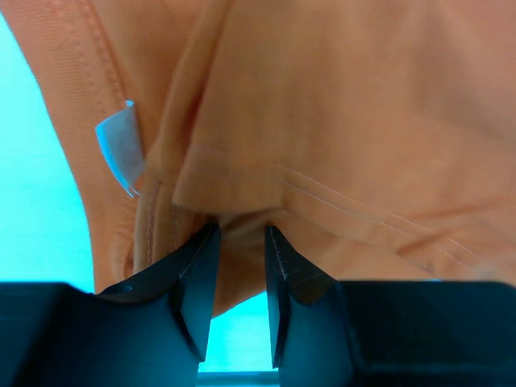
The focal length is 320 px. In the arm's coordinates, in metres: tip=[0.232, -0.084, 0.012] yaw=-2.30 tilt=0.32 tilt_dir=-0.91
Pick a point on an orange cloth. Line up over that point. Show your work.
Orange cloth: pixel (339, 121)
Where the gripper would land: (240, 232)
Offset right in the image ≈ 0.040 m
Offset up in the image ≈ 0.053 m
Image right, in the arm's axes = (cos(yaw), sin(yaw)) = (cos(-2.30), sin(-2.30)) = (-0.666, -0.746)
Image up, in the arm's axes = (-sin(yaw), cos(yaw)) = (0.746, -0.666)
Move = offset right × image right + offset up × image up = 0.040 × (-0.666, -0.746) + 0.053 × (0.746, -0.666) = (0.013, -0.065) m
Target = tip + move = (0.232, -0.084) + (0.013, -0.065) = (0.245, -0.149) m
Length of the move = √(0.013² + (-0.065)²) = 0.066 m
Lined up to begin with (within 0.02 m)? 0.066 ≥ 0.02, so no
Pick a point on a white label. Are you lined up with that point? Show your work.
White label: pixel (121, 149)
Where the gripper would land: (240, 232)
Offset right in the image ≈ -0.044 m
Offset up in the image ≈ 0.045 m
Image right, in the arm's axes = (cos(yaw), sin(yaw)) = (cos(-2.30), sin(-2.30)) = (-0.666, -0.746)
Image up, in the arm's axes = (-sin(yaw), cos(yaw)) = (0.746, -0.666)
Move = offset right × image right + offset up × image up = -0.044 × (-0.666, -0.746) + 0.045 × (0.746, -0.666) = (0.063, 0.003) m
Target = tip + move = (0.232, -0.084) + (0.063, 0.003) = (0.295, -0.081) m
Length of the move = √(0.063² + 0.003²) = 0.063 m
Lined up (within 0.02 m)? 0.063 ≥ 0.02, so no
